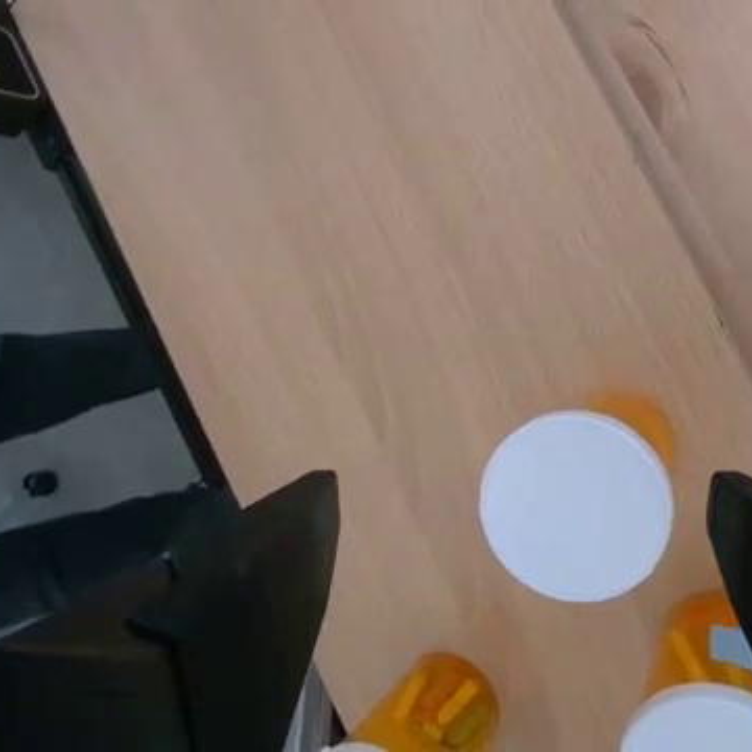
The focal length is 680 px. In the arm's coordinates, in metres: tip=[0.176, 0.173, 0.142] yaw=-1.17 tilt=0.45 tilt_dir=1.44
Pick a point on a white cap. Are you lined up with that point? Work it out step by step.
White cap: at (577, 483)
Spot straight below the gripper: (595, 437)
Offset right in the picture ≈ -0.003 m
Offset up in the picture ≈ -0.011 m
Picture right, in the arm's axes = (cos(yaw), sin(yaw)) = (cos(-1.17), sin(-1.17)) = (0.390, -0.921)
Picture up, in the arm's axes = (-sin(yaw), cos(yaw)) = (0.921, 0.390)
Move = offset right × picture right + offset up × picture up = -0.003 × (0.390, -0.921) + (-0.011) × (0.921, 0.390) = (-0.011, -0.002) m
Target = tip + move = (0.176, 0.173) + (-0.011, -0.002) = (0.165, 0.171) m
Length of the move = √((-0.011)² + (-0.002)²) = 0.011 m
Lined up (within 0.02 m)? 0.011 < 0.02, so yes
